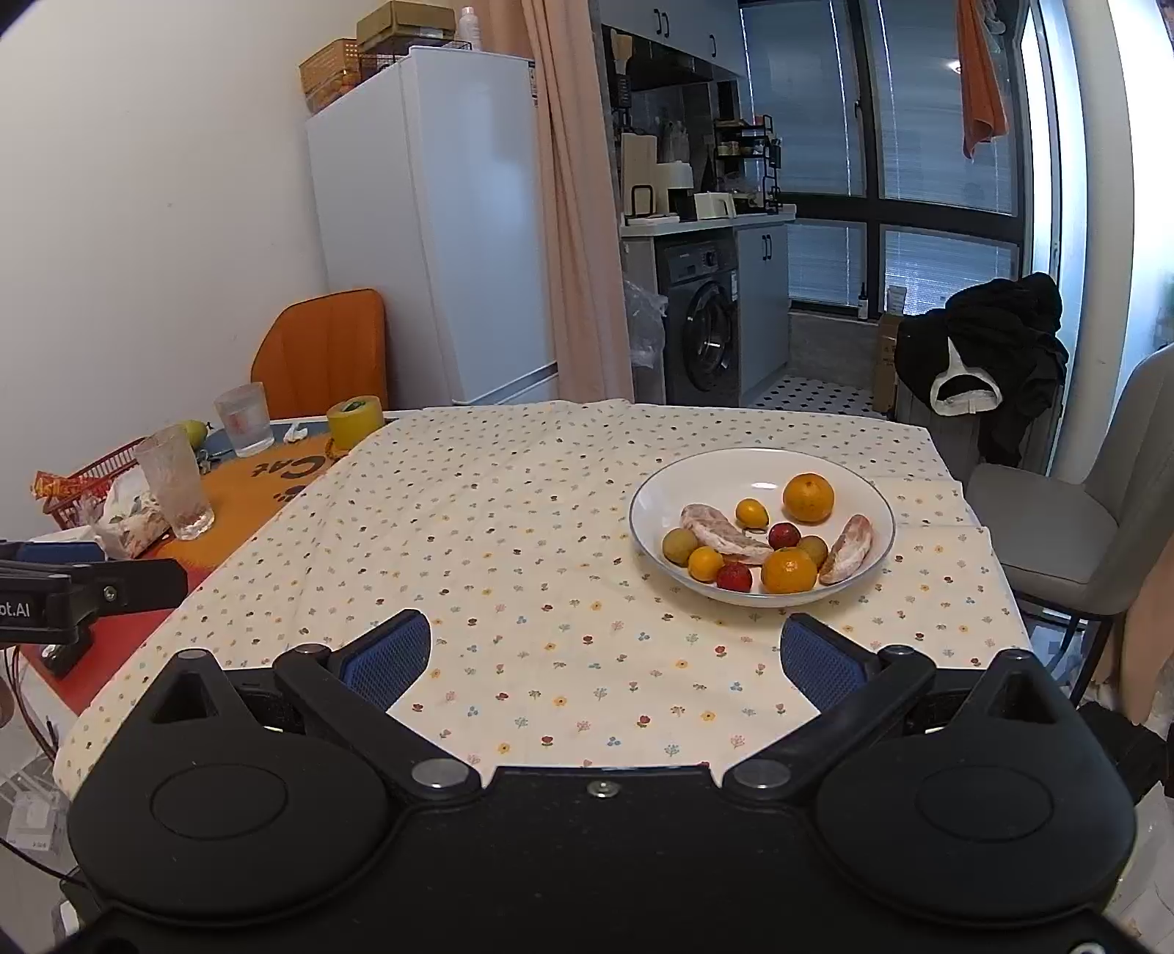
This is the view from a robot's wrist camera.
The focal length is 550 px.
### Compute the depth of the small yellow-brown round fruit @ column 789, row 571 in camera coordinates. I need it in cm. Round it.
34 cm

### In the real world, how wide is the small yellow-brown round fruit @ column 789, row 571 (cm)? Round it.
4 cm

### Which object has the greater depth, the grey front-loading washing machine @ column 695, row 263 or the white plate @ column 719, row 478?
The grey front-loading washing machine

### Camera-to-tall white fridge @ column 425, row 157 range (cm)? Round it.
96 cm

